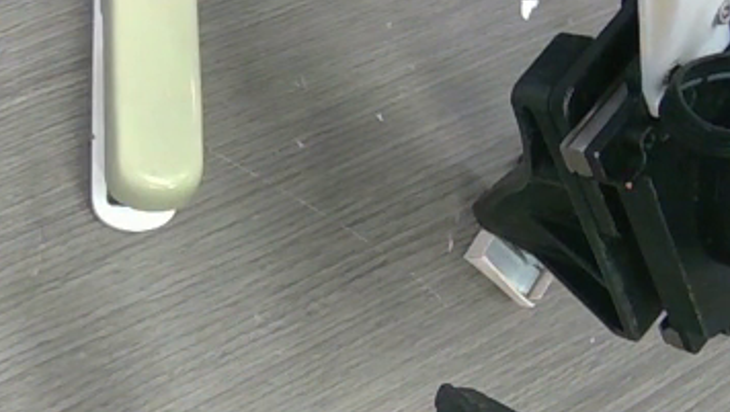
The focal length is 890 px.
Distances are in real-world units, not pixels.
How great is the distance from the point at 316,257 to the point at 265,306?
0.089 ft

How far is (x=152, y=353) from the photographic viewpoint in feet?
0.978

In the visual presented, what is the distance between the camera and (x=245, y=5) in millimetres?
332

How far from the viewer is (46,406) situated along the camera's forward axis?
280 millimetres

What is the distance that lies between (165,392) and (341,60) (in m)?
0.141

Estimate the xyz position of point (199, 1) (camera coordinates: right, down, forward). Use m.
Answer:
(-0.061, -0.075, 0.325)

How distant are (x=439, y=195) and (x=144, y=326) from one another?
126mm

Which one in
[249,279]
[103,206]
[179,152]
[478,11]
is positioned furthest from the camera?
[478,11]

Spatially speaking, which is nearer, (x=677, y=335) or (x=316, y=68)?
(x=677, y=335)

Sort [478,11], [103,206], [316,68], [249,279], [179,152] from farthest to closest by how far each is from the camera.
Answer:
[478,11], [316,68], [249,279], [103,206], [179,152]

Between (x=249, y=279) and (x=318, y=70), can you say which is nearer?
(x=249, y=279)

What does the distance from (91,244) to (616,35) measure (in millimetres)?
174

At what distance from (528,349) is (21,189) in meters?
0.203

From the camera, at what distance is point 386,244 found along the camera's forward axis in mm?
342

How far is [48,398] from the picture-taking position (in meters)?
0.280

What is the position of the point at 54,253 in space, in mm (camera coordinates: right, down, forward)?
(-106, 15, 289)

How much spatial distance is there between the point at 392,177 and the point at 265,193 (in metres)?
0.052

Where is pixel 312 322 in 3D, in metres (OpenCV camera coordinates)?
(-0.020, 0.043, 0.325)

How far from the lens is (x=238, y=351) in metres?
0.311

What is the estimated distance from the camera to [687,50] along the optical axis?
217 millimetres

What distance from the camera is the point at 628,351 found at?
38.2 centimetres

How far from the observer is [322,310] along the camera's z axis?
328 mm

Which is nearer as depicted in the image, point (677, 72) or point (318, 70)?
point (677, 72)
